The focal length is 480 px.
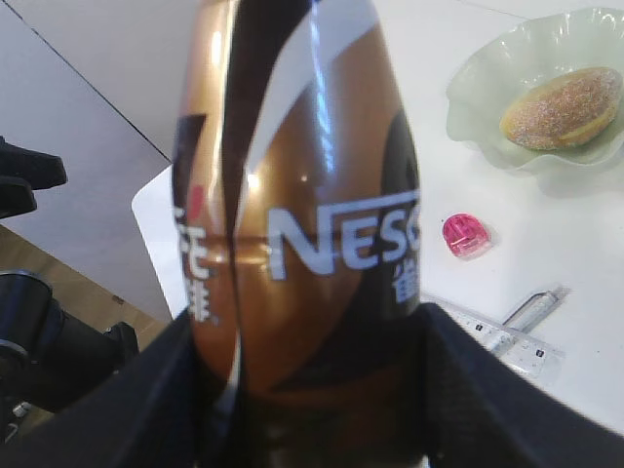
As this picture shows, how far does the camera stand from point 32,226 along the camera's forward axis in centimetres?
124.5

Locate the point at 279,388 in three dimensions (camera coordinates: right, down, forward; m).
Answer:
(-0.006, 0.032, 0.090)

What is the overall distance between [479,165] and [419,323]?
458 millimetres

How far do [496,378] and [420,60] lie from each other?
667mm

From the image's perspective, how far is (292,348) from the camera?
88 mm

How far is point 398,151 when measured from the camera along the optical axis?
91 millimetres

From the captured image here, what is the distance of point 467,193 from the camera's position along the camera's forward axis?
511 mm

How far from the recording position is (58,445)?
6.4 centimetres

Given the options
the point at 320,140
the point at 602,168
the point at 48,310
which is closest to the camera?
the point at 320,140

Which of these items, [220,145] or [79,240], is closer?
[220,145]

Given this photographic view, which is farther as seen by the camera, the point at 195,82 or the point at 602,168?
the point at 602,168

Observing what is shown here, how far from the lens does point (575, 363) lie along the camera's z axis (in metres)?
0.37

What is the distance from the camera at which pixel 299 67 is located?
8.3cm

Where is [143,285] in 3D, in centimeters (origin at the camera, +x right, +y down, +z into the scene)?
(-53.4, 21.9, 150.9)

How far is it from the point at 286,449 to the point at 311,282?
1.31 inches

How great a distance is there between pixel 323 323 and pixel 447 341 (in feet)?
0.08

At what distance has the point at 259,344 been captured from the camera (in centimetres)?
8.9
